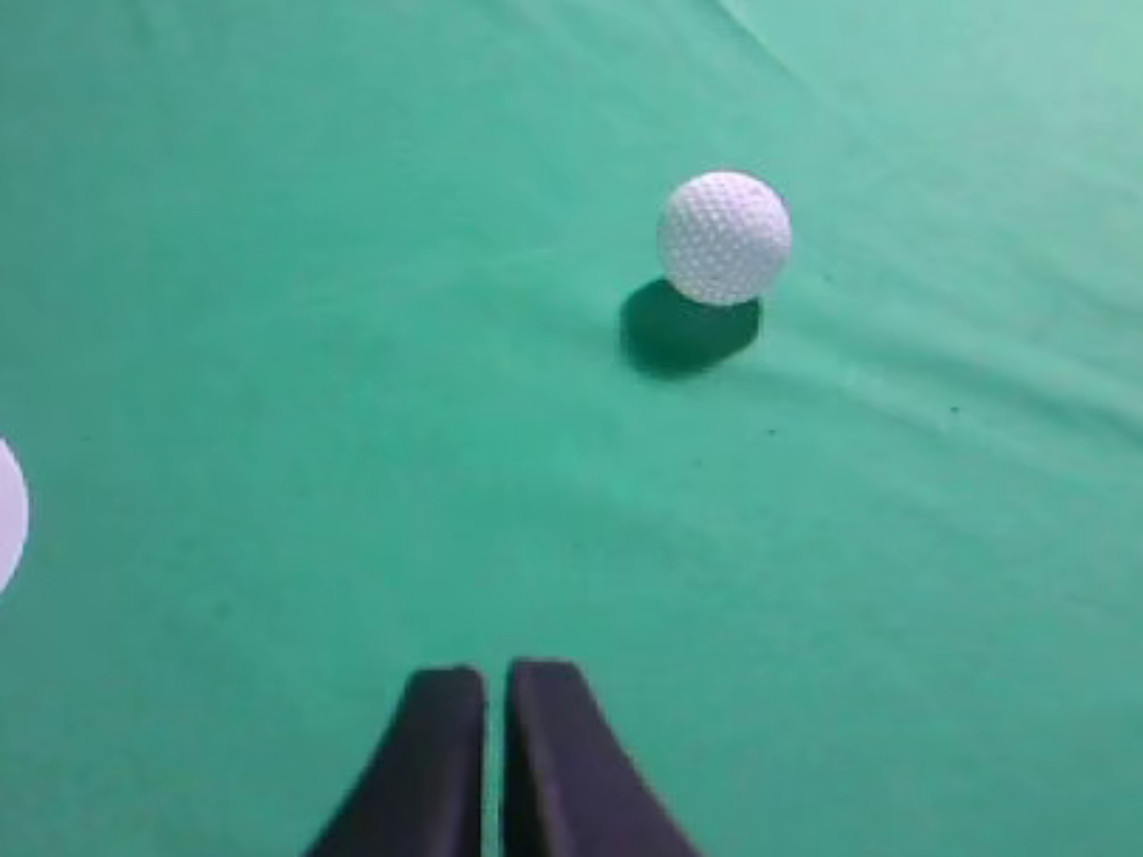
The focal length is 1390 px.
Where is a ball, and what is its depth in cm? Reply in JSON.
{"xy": [722, 233], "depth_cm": 39.9}
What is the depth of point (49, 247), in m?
0.454
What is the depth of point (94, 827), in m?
0.301
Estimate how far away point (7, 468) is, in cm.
37.6
